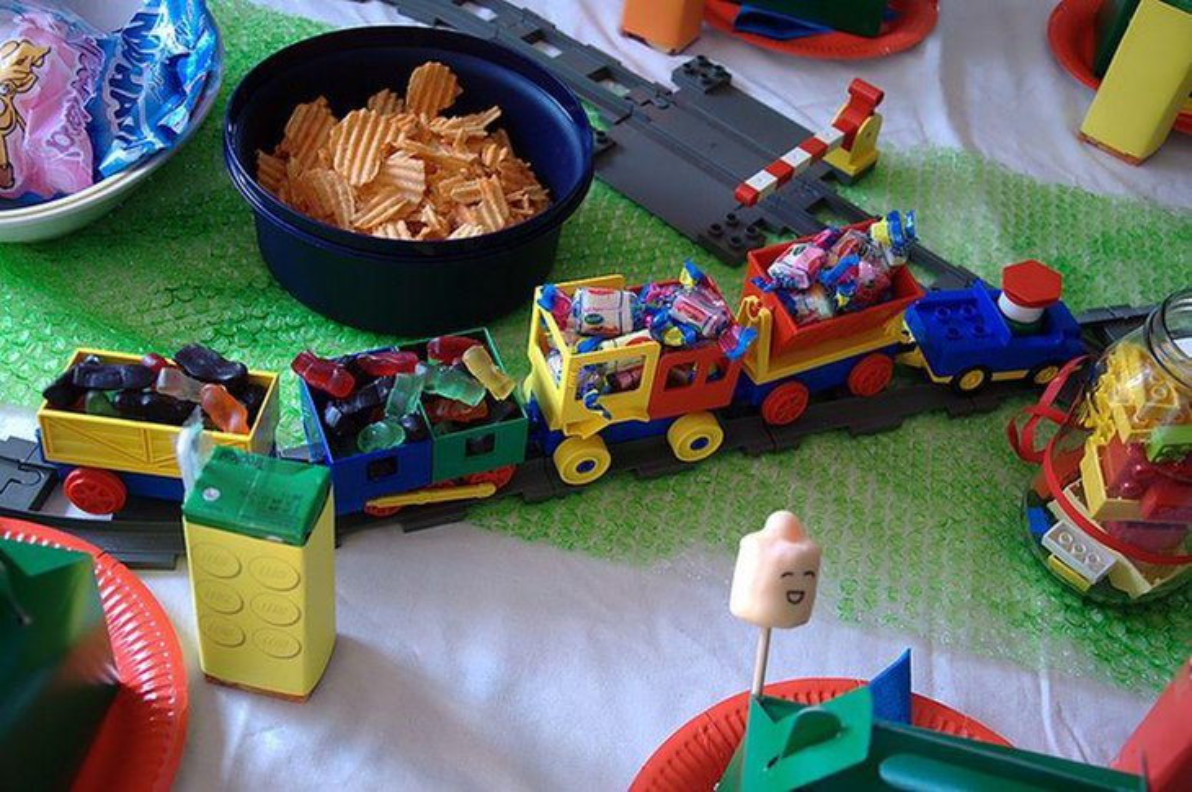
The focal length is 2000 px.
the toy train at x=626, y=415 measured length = 0.620 meters.
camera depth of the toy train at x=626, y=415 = 1.209 meters.
